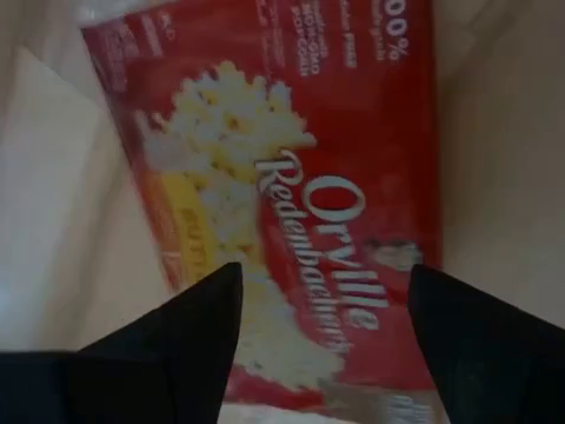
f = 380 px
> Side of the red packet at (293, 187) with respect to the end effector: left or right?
For alignment with the red packet at (293, 187), the direction of travel is left.
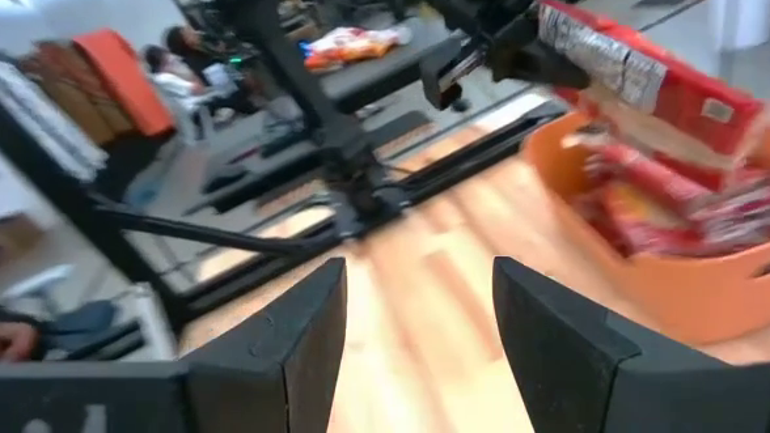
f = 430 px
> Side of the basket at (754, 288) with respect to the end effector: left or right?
For alignment with the basket at (754, 288), the direction of travel is right.
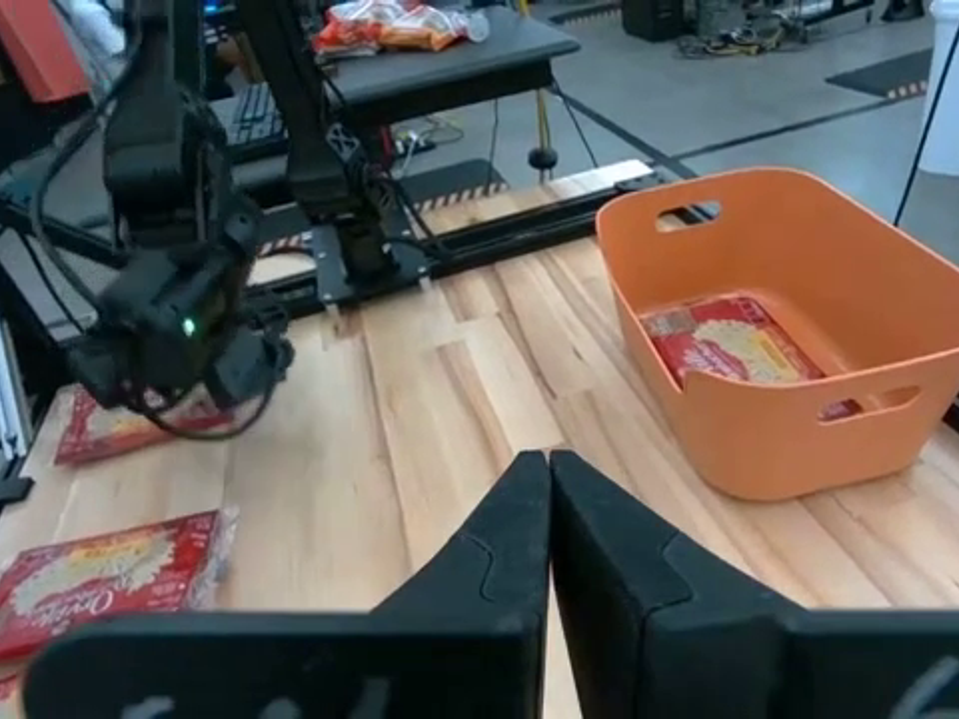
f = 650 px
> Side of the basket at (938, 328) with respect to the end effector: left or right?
For alignment with the basket at (938, 328), the direction of travel is right.
